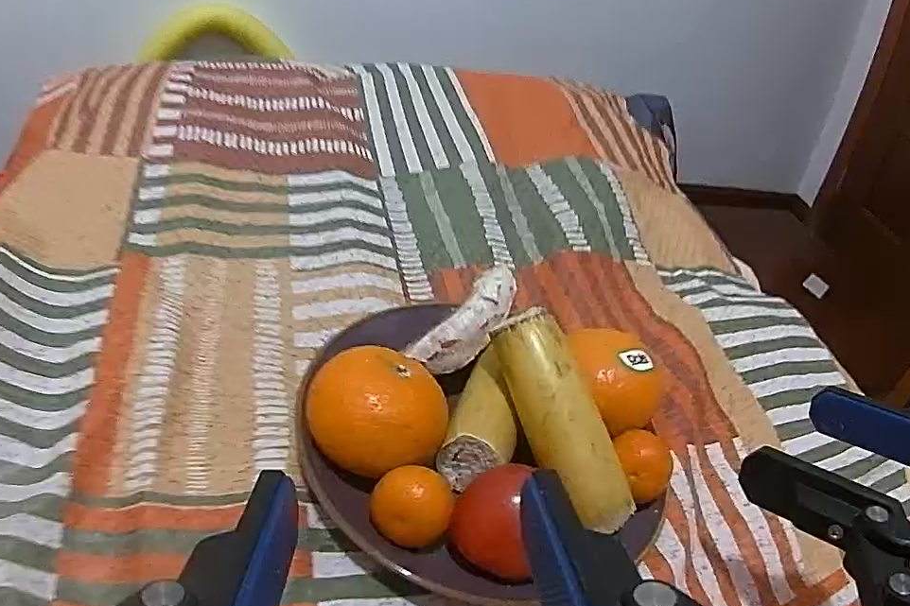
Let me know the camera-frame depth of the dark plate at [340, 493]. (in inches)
About 9.4 inches from the camera.
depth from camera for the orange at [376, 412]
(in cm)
Close to 23.8 centimetres.
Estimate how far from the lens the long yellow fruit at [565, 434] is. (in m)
Its depth is about 0.243 metres.
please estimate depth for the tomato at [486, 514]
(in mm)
About 218 millimetres.
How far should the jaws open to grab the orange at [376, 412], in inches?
About 2.3 inches.
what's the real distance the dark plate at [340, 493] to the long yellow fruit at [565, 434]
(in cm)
The distance is about 10.0 centimetres.
